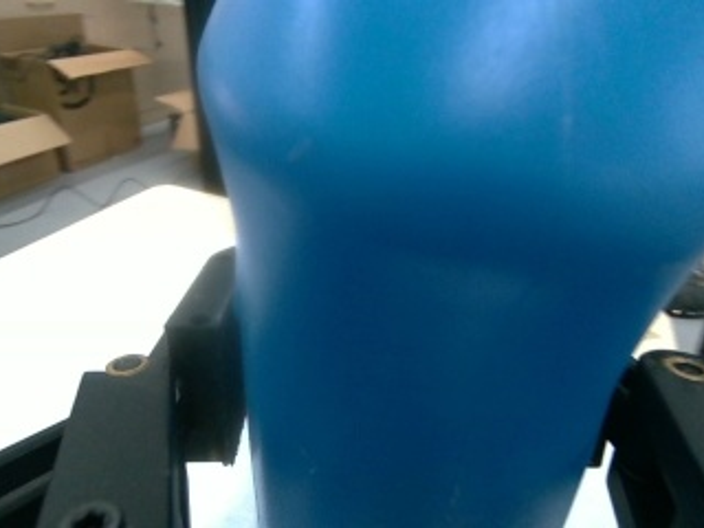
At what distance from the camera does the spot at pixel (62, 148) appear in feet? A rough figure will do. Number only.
7
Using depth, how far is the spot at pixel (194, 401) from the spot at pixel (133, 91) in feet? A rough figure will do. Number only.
9
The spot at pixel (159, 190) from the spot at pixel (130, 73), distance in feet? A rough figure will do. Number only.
7
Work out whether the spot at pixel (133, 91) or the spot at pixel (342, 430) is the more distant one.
spot at pixel (133, 91)
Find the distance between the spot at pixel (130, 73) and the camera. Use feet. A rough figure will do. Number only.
8
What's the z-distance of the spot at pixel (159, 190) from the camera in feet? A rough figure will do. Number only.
2
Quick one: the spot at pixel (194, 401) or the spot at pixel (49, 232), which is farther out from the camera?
spot at pixel (49, 232)
